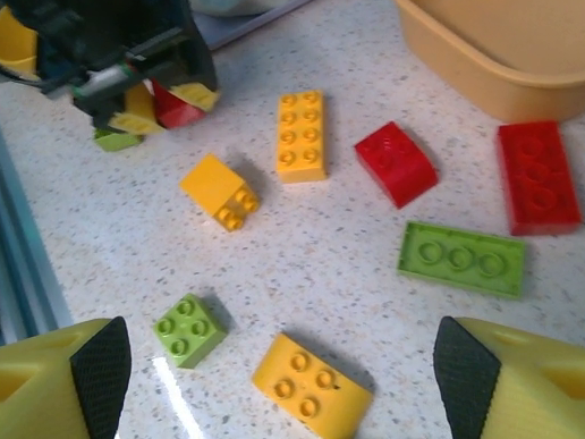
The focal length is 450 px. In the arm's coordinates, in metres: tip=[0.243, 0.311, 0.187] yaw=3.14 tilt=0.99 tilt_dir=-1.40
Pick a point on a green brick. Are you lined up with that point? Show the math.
Green brick: at (481, 262)
Spot straight below the gripper: (362, 390)
Gap right in the picture: about 0.072 m
Gap up in the picture: about 0.063 m
Picture right, in the arm's axes = (cos(yaw), sin(yaw)) = (cos(3.14), sin(3.14)) = (-1.000, 0.002)
Picture up, in the arm's axes = (-sin(yaw), cos(yaw)) = (-0.002, -1.000)
Move = gap right * picture right + gap up * picture up = 0.072 * (-1.000, 0.002) + 0.063 * (-0.002, -1.000) = (-0.072, -0.063) m
New position = tip + move = (0.243, 0.311) + (-0.072, -0.063) = (0.171, 0.248) m
Distance to move = sqrt((-0.072)^2 + (-0.063)^2) = 0.096 m
Lined up (within 0.02 m)? 0.096 >= 0.02, so no
